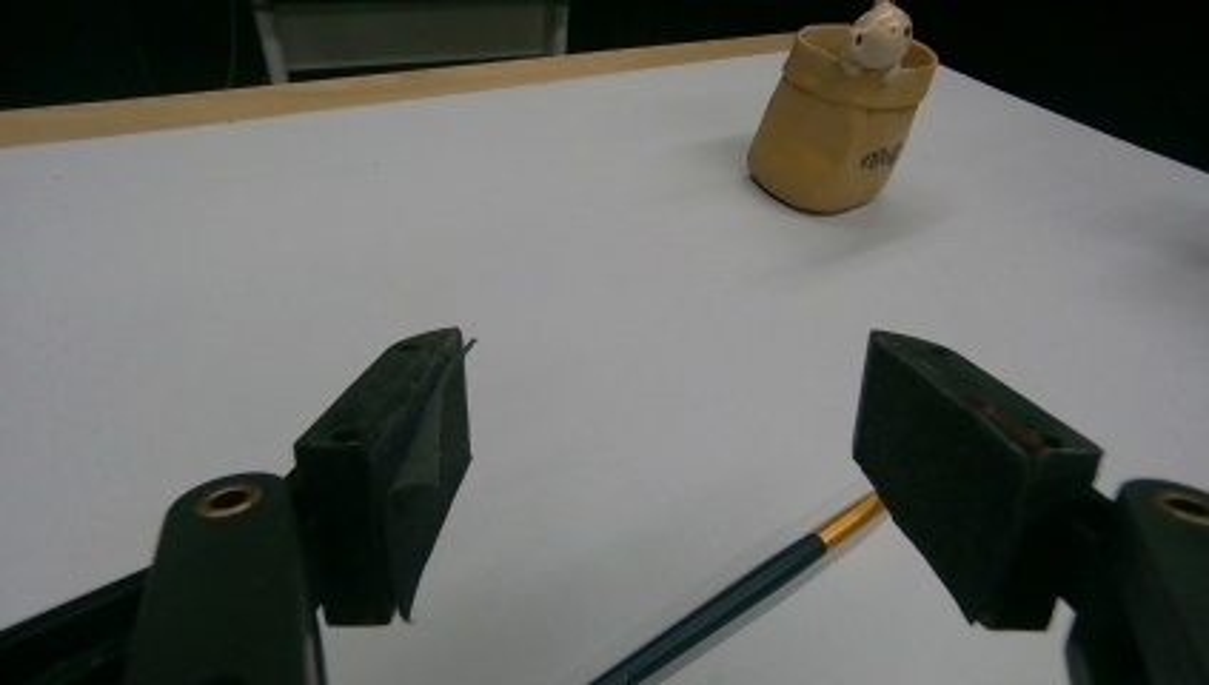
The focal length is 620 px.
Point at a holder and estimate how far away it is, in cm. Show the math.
Position in the image: (842, 121)
Edges: (781, 79), (907, 133)
Span in pixels = sqrt((907 - 781)^2 + (133 - 79)^2) = 137 px
Actual span: about 7.1 cm
Depth = focal length * actual span / span in pixels = 620 * 7.1 / 137 = 32.1 cm
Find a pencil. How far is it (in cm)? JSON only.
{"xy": [742, 600], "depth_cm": 16.9}
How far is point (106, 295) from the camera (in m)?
0.23
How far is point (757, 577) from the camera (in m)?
0.17
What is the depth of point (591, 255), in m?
0.29
